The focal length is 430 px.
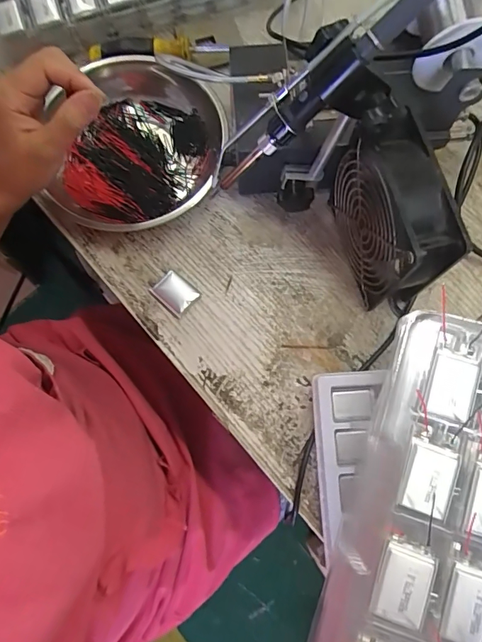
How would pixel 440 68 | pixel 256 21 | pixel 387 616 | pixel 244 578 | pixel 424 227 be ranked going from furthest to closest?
pixel 244 578 → pixel 256 21 → pixel 440 68 → pixel 424 227 → pixel 387 616

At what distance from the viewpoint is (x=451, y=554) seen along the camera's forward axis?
0.249m

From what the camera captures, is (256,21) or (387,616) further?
(256,21)

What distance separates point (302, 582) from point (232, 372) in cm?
76.6

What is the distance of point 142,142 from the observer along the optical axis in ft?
1.432

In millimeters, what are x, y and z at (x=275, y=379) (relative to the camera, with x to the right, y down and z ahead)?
(31, 52, 384)

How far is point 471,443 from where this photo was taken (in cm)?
26.2

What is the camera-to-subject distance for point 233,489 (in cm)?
49.3

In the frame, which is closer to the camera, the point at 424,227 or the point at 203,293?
the point at 424,227

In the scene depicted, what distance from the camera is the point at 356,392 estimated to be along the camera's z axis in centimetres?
36.3

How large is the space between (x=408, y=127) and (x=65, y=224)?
1.027 ft

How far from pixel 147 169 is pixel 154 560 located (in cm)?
36.4

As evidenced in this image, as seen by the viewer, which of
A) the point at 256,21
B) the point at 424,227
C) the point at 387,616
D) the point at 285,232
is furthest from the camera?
the point at 256,21

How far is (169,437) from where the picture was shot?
0.480 m

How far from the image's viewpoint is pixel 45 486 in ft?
0.925

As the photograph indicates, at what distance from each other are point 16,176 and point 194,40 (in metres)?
0.263

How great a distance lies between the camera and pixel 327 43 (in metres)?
0.264

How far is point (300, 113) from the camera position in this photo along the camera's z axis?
271mm

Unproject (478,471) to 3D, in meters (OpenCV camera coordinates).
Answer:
(0.143, 0.091, 0.259)

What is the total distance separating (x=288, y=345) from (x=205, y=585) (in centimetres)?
28.6

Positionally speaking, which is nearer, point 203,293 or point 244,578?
point 203,293

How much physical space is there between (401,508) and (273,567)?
32.12 inches

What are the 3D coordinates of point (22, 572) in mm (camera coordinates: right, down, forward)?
(-125, 144, 246)
